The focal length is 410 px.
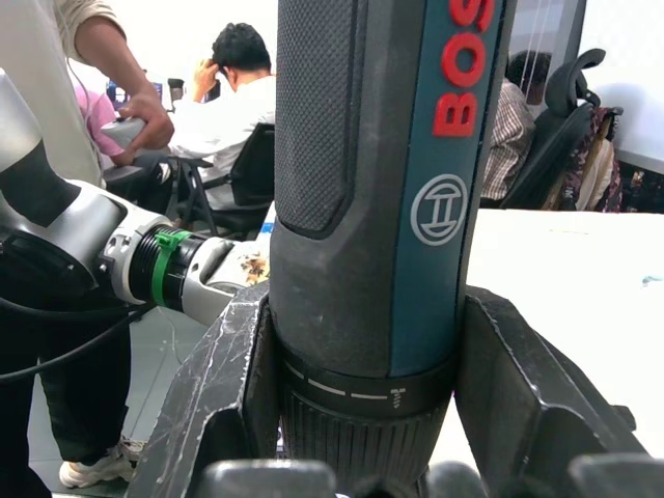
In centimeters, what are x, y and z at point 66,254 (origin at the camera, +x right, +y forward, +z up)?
(-16.2, 24.3, -0.3)

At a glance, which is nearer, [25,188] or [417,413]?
[417,413]

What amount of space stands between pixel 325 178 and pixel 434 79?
21mm

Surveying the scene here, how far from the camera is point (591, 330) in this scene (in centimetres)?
37.4

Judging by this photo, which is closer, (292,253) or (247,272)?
(292,253)

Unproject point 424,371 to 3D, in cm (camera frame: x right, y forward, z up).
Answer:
(1.6, 7.3, -2.2)

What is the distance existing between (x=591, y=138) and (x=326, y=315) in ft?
3.991

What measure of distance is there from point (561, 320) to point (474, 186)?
1.258ft

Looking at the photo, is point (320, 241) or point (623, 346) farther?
point (623, 346)

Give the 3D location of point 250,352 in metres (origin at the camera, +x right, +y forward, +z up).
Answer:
(-0.013, 0.064, -0.016)

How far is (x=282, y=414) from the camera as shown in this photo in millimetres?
84

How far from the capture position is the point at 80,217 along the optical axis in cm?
25.3

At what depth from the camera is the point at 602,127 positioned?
101.1 centimetres

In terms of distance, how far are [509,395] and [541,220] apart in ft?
2.221

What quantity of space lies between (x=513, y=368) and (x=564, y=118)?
1182 millimetres

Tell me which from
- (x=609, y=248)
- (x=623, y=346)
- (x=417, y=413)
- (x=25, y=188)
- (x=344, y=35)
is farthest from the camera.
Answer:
(x=609, y=248)

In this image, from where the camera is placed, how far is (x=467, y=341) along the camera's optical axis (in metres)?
0.078

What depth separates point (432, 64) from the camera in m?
0.056

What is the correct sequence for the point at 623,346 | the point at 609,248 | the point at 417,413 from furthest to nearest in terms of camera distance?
the point at 609,248, the point at 623,346, the point at 417,413

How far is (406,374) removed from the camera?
0.233 feet

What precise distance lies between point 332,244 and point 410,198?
1.4 centimetres

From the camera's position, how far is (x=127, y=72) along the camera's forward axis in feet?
2.301

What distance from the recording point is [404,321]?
0.067 m
